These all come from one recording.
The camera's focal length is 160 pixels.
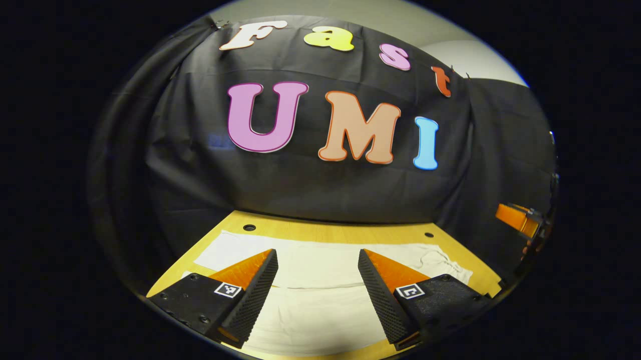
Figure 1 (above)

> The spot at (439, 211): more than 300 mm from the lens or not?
Yes.
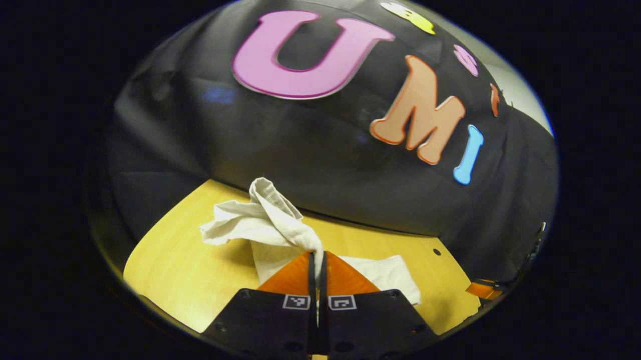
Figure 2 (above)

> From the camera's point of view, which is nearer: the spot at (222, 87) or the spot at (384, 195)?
spot at (222, 87)
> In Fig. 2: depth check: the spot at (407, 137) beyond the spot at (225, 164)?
No.
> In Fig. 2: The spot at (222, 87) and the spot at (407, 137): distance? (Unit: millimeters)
475
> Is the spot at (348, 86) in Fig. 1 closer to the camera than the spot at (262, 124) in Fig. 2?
No.
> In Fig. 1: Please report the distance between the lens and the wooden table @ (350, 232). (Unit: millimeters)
653
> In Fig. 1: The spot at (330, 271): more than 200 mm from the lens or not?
Yes.
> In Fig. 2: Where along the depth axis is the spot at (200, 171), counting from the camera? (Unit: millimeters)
424
